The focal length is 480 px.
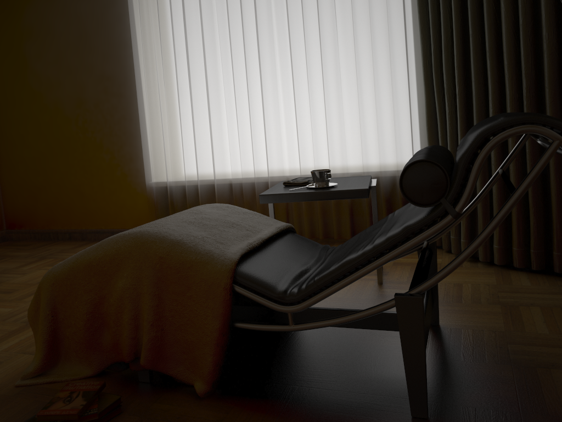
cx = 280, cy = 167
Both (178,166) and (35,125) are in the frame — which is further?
(35,125)

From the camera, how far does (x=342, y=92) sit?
10.4 ft

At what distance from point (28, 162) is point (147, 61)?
5.23 ft

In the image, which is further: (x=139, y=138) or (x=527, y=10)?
(x=139, y=138)

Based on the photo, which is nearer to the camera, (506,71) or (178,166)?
(506,71)

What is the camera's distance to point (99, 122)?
13.1ft

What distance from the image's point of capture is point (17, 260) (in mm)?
3646

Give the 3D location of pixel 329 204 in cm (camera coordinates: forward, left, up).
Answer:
(331, -33, -25)

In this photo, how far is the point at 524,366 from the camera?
1.53 meters

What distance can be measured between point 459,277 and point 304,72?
5.34 feet

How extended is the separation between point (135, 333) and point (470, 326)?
1229mm

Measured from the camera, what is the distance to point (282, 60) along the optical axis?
3288 millimetres

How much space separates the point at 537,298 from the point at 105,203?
3262 mm

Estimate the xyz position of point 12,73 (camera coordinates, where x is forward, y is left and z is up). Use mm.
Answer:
(4276, 2370, 823)

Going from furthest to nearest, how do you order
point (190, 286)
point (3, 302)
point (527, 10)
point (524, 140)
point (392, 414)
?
point (3, 302) > point (527, 10) > point (524, 140) > point (190, 286) > point (392, 414)

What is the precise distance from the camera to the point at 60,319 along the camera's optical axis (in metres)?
1.75

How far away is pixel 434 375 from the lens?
1.53 m

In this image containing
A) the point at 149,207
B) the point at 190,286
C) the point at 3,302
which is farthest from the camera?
the point at 149,207

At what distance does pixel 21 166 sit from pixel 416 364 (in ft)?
13.5

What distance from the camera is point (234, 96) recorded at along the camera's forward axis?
11.4 feet

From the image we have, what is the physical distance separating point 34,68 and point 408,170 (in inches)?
153

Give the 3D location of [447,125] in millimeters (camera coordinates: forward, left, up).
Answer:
(2731, -935, 235)

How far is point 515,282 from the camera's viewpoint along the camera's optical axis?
228 cm
